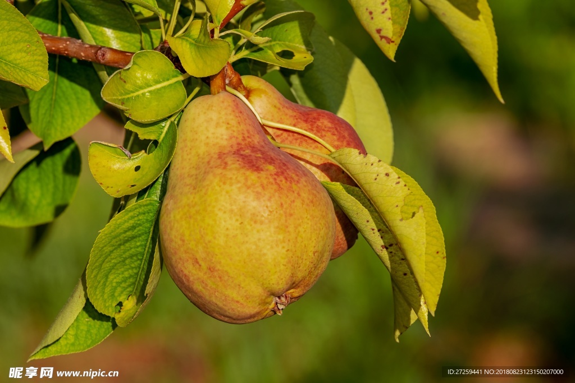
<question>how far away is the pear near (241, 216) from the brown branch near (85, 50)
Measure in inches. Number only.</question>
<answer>5.1</answer>
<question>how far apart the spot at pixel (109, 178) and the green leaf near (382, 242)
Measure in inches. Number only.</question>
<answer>4.9</answer>
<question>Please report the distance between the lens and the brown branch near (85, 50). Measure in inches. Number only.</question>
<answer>17.8</answer>
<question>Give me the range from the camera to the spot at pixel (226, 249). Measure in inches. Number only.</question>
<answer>15.0</answer>
